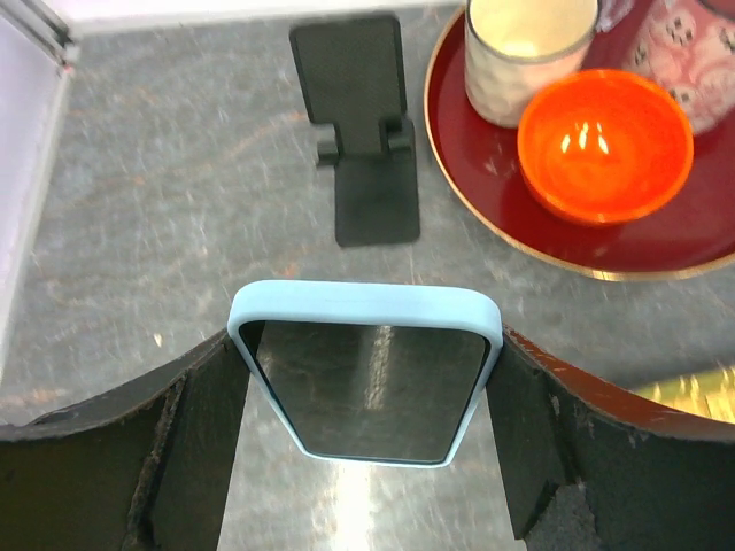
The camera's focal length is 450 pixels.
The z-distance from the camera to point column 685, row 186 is 34.1 cm.
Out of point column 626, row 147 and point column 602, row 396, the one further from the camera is point column 626, row 147.
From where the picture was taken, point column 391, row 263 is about 36.8 cm away.
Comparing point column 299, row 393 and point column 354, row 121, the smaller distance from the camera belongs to point column 299, row 393.
